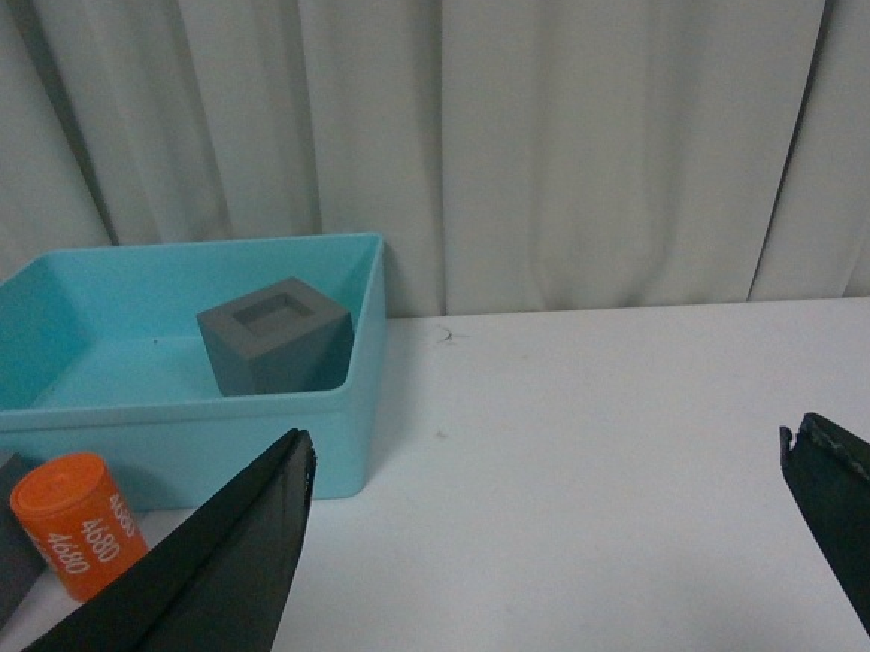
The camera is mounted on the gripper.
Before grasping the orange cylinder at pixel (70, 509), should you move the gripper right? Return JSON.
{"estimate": false}
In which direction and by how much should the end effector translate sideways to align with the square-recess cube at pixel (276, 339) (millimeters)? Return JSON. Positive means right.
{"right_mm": -161}
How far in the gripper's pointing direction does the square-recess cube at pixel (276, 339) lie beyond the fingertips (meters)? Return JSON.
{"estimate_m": 0.294}
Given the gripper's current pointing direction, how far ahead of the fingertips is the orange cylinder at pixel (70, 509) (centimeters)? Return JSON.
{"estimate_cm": 14.4}
